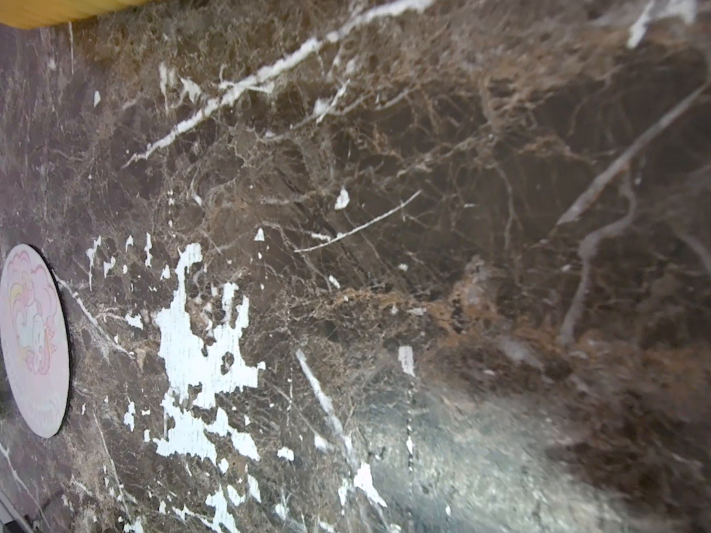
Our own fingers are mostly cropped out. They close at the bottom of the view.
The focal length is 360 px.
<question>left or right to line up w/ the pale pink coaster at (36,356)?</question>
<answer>left</answer>
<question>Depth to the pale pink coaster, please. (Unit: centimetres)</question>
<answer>35.5 centimetres</answer>
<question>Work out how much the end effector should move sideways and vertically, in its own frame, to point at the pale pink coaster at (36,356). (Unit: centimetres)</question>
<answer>left by 32.9 centimetres, then down by 10.6 centimetres</answer>
